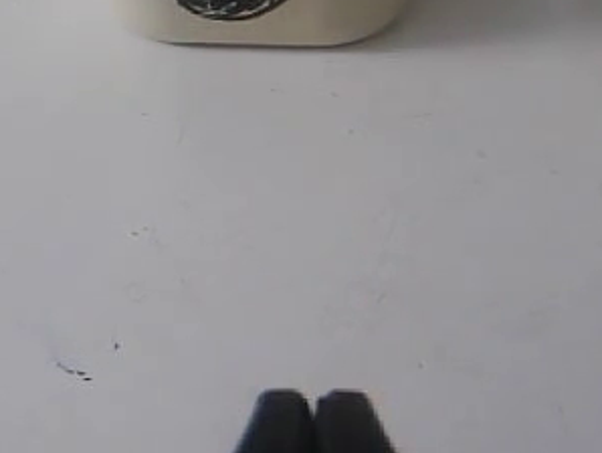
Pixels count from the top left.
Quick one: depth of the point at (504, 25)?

Around 51 centimetres.

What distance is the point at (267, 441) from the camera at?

Around 10 centimetres.

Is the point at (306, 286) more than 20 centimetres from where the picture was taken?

Yes.

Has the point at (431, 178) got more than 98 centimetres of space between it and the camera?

No.

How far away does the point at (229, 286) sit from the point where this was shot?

Around 36 centimetres.

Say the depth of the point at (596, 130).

Around 44 centimetres.

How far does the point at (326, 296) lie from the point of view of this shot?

Around 36 centimetres.

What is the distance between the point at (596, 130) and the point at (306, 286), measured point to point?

Around 16 centimetres.

